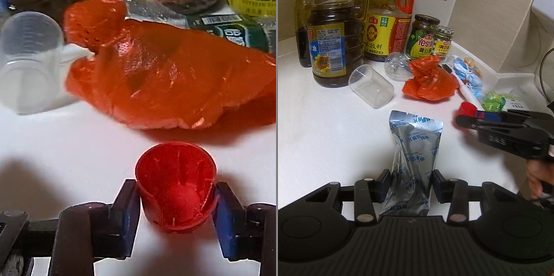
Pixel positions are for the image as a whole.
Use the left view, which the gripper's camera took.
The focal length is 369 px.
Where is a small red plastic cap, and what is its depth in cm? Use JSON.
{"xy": [177, 185], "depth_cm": 14.7}
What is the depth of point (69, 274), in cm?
6.3
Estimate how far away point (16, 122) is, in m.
0.242
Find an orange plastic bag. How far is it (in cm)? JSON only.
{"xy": [172, 81], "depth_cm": 18.7}
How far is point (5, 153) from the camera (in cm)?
21.7
